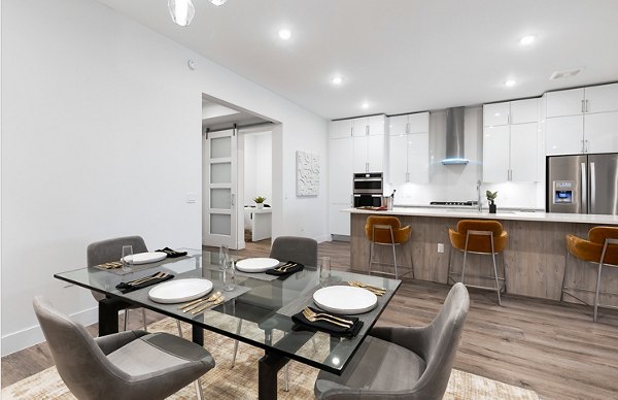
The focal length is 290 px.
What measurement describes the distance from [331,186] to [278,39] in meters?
3.87

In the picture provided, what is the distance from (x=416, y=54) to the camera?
345 centimetres

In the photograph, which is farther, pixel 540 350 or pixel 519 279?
pixel 519 279

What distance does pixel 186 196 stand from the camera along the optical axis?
3303 millimetres

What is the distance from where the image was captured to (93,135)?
2.50 meters

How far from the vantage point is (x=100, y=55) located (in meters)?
2.53

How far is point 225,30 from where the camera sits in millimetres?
2959

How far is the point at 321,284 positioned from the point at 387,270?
273cm

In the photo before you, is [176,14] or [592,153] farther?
[592,153]

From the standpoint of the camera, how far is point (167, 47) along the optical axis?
3.08 metres

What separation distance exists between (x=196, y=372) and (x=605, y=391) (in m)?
2.34

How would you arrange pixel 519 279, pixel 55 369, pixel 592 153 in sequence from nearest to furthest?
pixel 55 369 < pixel 519 279 < pixel 592 153

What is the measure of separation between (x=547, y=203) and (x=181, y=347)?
5593 mm

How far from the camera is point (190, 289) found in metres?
1.40

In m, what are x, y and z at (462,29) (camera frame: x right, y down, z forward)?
(1.56, -1.73, 2.91)

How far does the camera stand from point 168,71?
122 inches

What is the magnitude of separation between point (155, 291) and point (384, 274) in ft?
10.6

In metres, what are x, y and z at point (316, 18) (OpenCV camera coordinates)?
(0.07, -1.73, 2.74)

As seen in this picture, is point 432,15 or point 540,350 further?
point 432,15

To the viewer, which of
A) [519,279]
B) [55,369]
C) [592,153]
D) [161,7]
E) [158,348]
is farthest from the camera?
[592,153]

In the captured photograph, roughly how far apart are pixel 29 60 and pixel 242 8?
5.57ft

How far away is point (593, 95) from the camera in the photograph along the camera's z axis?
14.2ft

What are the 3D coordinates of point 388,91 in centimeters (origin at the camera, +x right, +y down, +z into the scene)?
(132, -179, 473)
